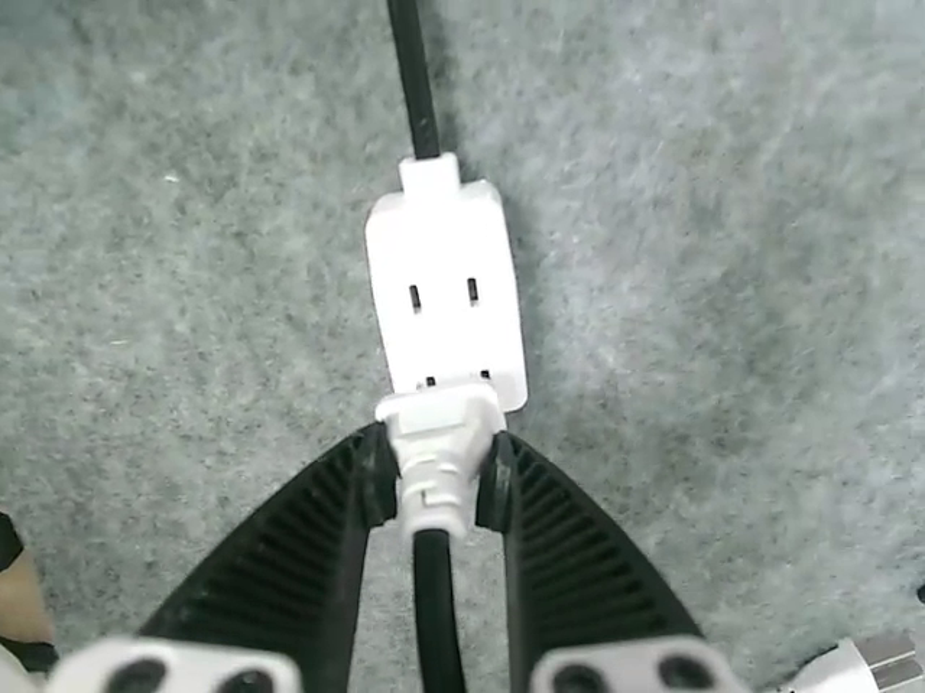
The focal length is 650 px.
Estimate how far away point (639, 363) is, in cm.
18.6
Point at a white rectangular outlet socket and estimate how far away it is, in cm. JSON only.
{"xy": [438, 246], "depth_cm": 14.7}
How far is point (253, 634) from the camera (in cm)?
8.1
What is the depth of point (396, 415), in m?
0.133
